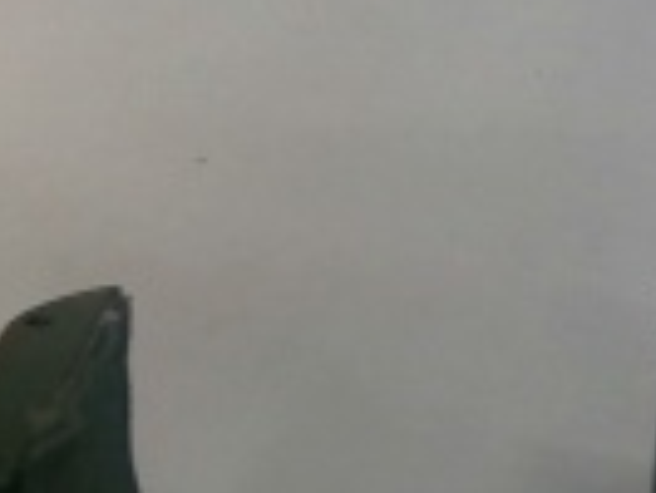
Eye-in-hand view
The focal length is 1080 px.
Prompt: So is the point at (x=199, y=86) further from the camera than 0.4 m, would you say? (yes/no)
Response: no

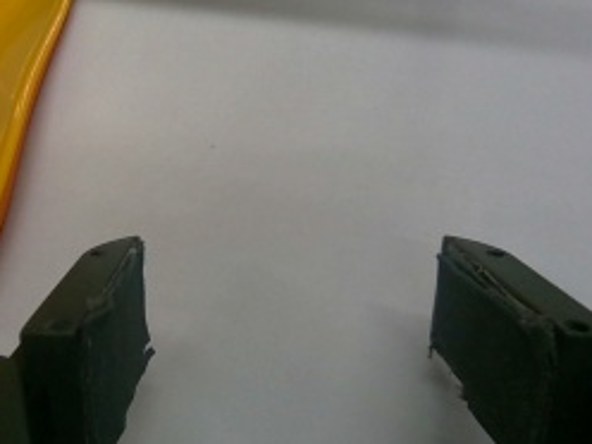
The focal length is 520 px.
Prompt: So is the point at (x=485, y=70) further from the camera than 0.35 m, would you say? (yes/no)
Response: no

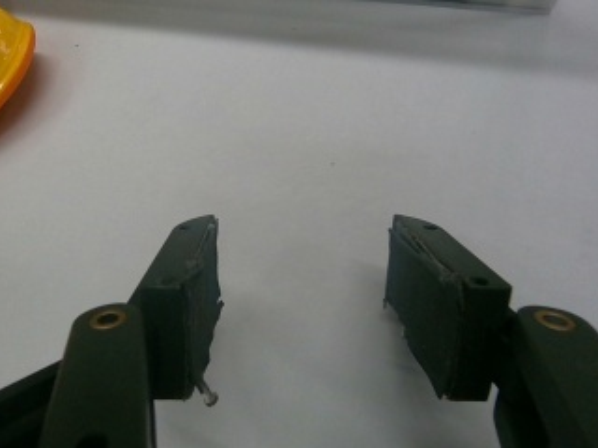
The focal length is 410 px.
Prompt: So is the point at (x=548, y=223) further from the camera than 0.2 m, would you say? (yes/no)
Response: no

